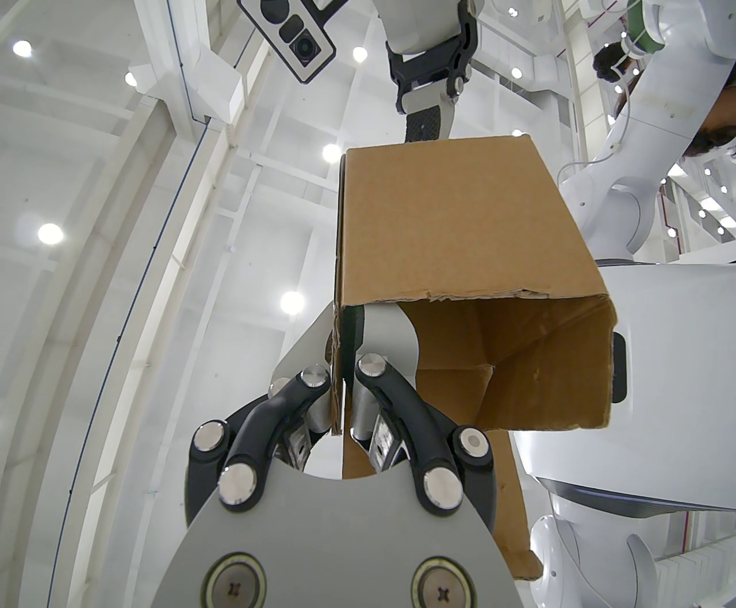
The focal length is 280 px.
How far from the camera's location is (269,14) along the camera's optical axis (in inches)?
6.56

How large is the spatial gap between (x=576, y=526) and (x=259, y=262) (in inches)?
144.35

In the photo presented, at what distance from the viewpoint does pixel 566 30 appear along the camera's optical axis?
13.164 ft

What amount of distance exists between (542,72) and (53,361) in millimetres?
7733

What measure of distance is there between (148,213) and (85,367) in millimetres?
1820

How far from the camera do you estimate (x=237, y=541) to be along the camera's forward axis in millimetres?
50

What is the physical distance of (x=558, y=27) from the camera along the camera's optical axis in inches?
160.14

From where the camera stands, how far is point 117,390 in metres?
2.534

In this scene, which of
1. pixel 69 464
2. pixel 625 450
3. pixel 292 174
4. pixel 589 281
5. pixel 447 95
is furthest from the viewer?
pixel 292 174

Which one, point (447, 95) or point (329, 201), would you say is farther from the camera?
point (329, 201)

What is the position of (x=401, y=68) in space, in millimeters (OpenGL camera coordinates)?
(27, 127, -149)

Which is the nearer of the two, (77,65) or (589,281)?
(589,281)

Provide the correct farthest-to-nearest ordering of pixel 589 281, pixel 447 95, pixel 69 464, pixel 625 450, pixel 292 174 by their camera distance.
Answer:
1. pixel 292 174
2. pixel 69 464
3. pixel 625 450
4. pixel 447 95
5. pixel 589 281

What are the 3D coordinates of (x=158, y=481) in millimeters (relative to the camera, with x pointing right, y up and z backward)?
(-2110, -2041, -2896)

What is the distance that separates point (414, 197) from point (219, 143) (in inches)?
154.98

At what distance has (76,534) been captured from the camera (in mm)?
2209

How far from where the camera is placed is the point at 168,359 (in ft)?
10.394

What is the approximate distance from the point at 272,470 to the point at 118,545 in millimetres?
4535

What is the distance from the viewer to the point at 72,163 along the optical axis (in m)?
2.830

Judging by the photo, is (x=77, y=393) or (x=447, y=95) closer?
(x=447, y=95)

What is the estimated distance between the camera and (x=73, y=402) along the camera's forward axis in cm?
264.2

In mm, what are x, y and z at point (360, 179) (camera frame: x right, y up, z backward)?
(3, 48, -115)

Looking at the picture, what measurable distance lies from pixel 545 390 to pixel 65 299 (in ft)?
12.543
